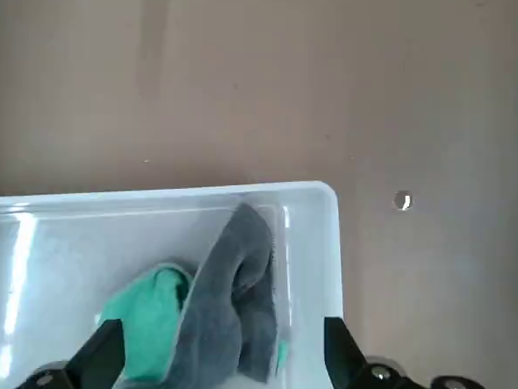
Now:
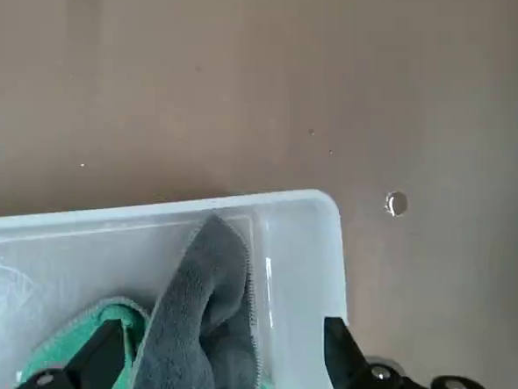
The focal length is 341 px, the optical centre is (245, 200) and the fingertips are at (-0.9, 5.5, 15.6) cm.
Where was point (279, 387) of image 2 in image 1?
[294, 346]
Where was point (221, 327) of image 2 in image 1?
[248, 292]
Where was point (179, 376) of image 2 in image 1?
[214, 322]
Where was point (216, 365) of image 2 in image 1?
[243, 320]
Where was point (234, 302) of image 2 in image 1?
[259, 271]
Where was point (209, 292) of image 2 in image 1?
[239, 261]
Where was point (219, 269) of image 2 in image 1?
[248, 244]
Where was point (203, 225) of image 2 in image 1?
[236, 209]
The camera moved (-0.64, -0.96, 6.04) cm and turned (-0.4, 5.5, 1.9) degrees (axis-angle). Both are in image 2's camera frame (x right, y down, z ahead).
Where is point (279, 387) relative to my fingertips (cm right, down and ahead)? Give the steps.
Same point in image 1: (294, 346)
Lens distortion: small
Without the rotation = (294, 346) rotated by (0.4, -5.5, -1.9) degrees = (266, 341)
Parallax in y = 341 - 387 = -46 px
Pixels from centre = 341 - 200 = 141 px
Depth = (focal length × move down - pixels from centre × move ahead) / parallax = (341 × (-0.96) - 141 × 6.04) / (-46) = (-327.36 - 851.64) / (-46) = -1179 / (-46) = 25.6 cm
Right of the camera = (x - centre x) × depth / focal length = (279 - 245) × 25.6 / 341 = 2.6 cm
Down from the camera = (y - centre y) × depth / focal length = (387 - 200) × 25.6 / 341 = 14.0 cm
Offset = (right, down, depth) - fingertips = (2.6, 14.0, 25.6) - (-0.9, 5.5, 15.6) = (3.5, 8.5, 10.0) cm
Between the fingers? no
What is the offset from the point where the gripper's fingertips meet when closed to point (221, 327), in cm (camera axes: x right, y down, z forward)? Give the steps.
Same point in image 1: (248, 292)
Lens distortion: small
Without the rotation = (248, 292) rotated by (0.4, -5.5, -1.9) degrees = (218, 290)
Parallax in y = 290 - 327 = -37 px
Pixels from centre = 290 - 200 = 90 px
Depth = (focal length × move down - pixels from centre × move ahead) / parallax = (341 × (-0.96) - 90 × 6.04) / (-37) = (-327.36 - 543.6) / (-37) = -870.96 / (-37) = 23.5 cm
Right of the camera = (x - centre x) × depth / focal length = (221 - 245) × 23.5 / 341 = -1.7 cm
Down from the camera = (y - centre y) × depth / focal length = (327 - 200) × 23.5 / 341 = 8.8 cm
Offset = (right, down, depth) - fingertips = (-1.7, 8.8, 23.5) - (-0.9, 5.5, 15.6) = (-0.8, 3.3, 7.9) cm
Between the fingers? no
